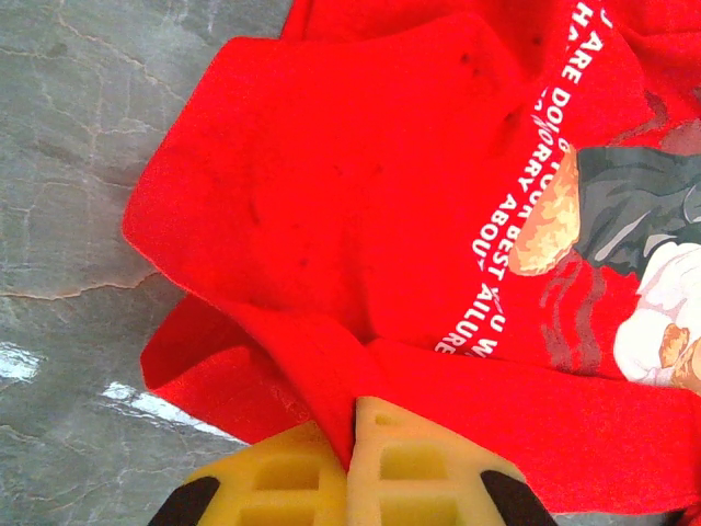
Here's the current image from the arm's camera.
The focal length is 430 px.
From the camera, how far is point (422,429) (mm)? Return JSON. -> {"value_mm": 77}
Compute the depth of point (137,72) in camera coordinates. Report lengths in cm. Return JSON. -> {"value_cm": 12.9}
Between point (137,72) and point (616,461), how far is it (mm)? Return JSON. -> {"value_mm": 283}
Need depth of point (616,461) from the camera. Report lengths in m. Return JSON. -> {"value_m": 0.229}
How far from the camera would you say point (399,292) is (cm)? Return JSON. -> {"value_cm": 17.0}
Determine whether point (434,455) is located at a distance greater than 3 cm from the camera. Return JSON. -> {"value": true}
